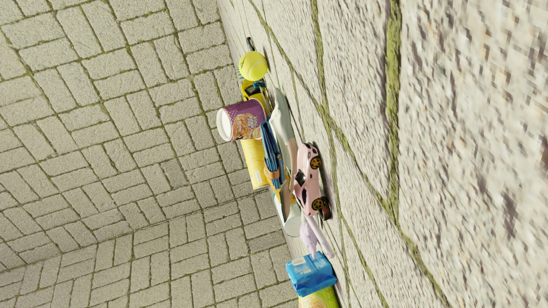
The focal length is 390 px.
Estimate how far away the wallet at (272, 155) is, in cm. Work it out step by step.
Endpoints: (265, 120), (279, 188)
Actual size ~ 15.7 cm
Size in pixels = sqrt((279 - 265)**2 + (188 - 120)**2) = 69 px
Depth = focal length * actual size / size in pixels = 390 * 15.7 / 69 = 88.7 cm
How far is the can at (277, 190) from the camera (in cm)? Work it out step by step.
Endpoints: (284, 166), (294, 203)
Actual size ~ 10.3 cm
Size in pixels = sqrt((294 - 284)**2 + (203 - 166)**2) = 38 px
Depth = focal length * actual size / size in pixels = 390 * 10.3 / 38 = 105.7 cm
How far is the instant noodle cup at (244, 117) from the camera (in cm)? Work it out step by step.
Endpoints: (216, 119), (266, 119)
Actual size ~ 12.7 cm
Size in pixels = 266 - 216 = 50 px
Depth = focal length * actual size / size in pixels = 390 * 12.7 / 50 = 99.1 cm
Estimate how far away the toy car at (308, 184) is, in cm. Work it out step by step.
Endpoints: (307, 143), (309, 216)
Actual size ~ 11.7 cm
Size in pixels = sqrt((309 - 307)**2 + (216 - 143)**2) = 73 px
Depth = focal length * actual size / size in pixels = 390 * 11.7 / 73 = 62.5 cm
